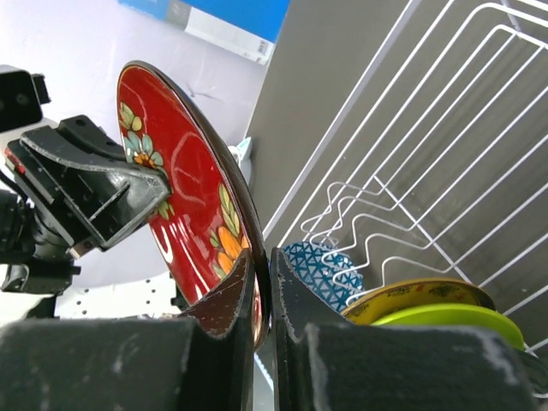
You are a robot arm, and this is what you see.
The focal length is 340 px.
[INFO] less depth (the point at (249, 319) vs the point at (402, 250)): the point at (249, 319)
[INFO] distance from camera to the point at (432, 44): 39.8 cm
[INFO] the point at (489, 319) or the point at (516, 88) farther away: the point at (516, 88)
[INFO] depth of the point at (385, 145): 43.6 cm
